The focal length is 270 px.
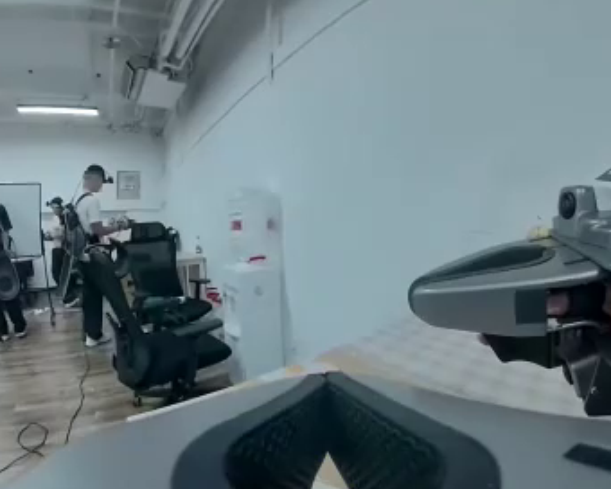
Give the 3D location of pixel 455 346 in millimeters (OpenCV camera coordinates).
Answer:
(382, 263, 615)

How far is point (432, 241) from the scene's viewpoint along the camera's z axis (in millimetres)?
881

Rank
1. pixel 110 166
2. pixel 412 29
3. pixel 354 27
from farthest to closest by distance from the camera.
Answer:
pixel 110 166 → pixel 354 27 → pixel 412 29

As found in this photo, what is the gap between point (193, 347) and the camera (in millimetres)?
1197

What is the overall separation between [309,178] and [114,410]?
1817 millimetres

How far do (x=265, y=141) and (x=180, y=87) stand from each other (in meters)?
2.041

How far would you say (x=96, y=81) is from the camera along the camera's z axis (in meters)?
2.997

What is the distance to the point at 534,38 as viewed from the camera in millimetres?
524

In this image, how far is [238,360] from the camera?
158.3 cm

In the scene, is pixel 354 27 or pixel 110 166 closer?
pixel 354 27

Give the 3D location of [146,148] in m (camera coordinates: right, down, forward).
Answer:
(-2.913, -1.742, 4.417)

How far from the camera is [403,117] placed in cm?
92.7

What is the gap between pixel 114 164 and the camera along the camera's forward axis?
4048mm

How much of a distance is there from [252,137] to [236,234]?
76.9cm

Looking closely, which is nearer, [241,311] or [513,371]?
[513,371]

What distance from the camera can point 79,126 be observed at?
3540 millimetres

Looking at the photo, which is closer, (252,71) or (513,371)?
(513,371)

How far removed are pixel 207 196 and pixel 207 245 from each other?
1.649 ft

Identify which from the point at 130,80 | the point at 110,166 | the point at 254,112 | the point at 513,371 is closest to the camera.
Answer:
the point at 513,371

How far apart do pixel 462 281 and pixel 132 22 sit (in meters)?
3.701

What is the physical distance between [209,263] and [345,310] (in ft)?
6.251

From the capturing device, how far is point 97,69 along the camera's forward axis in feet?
9.079

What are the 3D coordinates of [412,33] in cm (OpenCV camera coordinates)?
(40.8, -82.1, 84.3)
